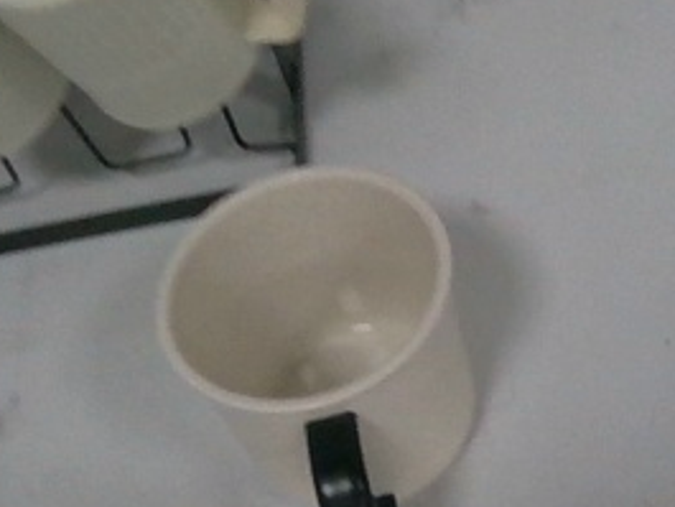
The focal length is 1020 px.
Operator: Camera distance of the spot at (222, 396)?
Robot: 29.7 cm
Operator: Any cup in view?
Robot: Yes
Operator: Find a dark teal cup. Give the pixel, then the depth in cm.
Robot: No dark teal cup in view
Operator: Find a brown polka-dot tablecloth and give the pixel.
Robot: Not in this picture
